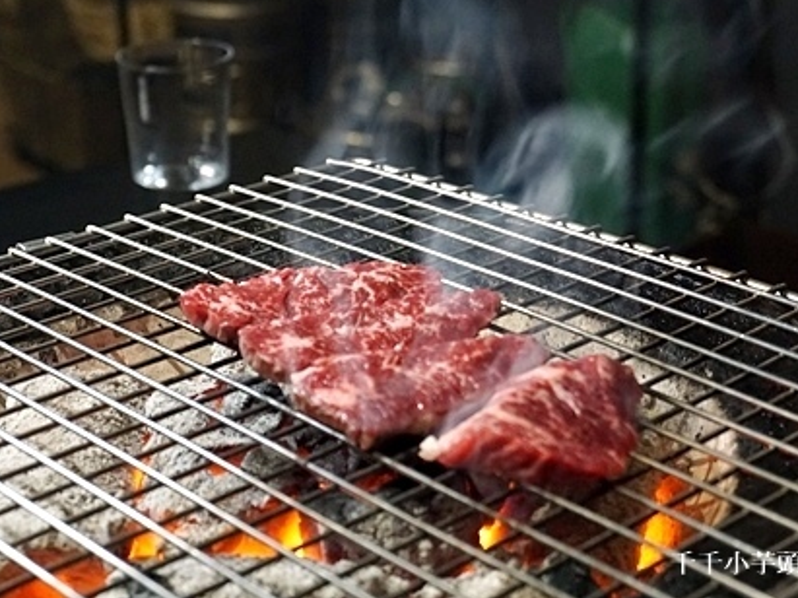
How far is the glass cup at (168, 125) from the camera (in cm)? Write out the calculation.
Opposite edges: (177, 38), (177, 192)
Physical size ~ 9.9 cm
Size in pixels = 192 - 38 = 154 px
Focal length ~ 1730 px
Depth = focal length * physical size / size in pixels = 1730 * 9.9 / 154 = 111.2 cm
